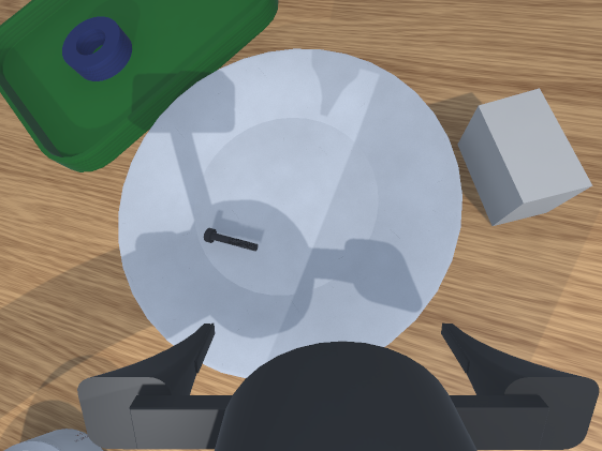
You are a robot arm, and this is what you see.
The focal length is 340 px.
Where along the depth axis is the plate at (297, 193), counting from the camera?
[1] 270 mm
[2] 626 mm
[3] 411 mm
1
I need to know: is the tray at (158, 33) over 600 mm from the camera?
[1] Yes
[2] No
2
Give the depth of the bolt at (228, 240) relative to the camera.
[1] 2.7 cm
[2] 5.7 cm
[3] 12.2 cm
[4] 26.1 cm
4
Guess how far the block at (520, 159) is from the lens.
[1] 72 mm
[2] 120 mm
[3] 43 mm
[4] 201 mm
4
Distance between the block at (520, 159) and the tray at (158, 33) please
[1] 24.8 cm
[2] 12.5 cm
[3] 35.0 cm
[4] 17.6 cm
3
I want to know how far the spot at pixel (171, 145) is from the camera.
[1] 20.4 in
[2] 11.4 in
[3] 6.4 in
2
